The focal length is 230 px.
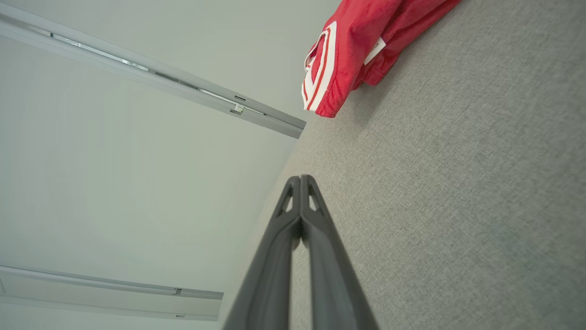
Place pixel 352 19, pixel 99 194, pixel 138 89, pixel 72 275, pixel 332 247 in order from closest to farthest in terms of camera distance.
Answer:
1. pixel 332 247
2. pixel 352 19
3. pixel 138 89
4. pixel 99 194
5. pixel 72 275

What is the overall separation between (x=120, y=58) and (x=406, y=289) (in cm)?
76.7

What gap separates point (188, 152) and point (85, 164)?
0.320 m

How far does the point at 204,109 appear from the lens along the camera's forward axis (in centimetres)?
70.3

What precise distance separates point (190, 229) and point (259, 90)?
24.70 inches

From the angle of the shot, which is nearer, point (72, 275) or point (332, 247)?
point (332, 247)

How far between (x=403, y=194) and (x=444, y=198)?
3.0 cm

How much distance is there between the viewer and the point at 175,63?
2.043 feet

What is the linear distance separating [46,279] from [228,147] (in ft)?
3.094

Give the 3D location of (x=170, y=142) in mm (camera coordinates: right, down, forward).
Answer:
(-396, -69, 727)

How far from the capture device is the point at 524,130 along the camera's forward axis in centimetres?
11.6

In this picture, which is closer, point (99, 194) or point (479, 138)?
point (479, 138)

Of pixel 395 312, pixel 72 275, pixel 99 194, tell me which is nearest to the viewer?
pixel 395 312

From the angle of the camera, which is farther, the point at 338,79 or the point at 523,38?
the point at 338,79

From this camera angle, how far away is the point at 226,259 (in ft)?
3.429

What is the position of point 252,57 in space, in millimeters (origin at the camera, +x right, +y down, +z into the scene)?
(-115, -312, 659)

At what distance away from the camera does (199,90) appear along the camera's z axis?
670 mm

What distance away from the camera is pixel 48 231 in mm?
782

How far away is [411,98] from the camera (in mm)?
188

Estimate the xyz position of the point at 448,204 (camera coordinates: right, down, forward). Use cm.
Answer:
(10.0, 2.6, 14.2)

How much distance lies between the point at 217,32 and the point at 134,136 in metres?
0.405

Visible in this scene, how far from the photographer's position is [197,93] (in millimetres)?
672

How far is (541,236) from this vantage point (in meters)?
0.102
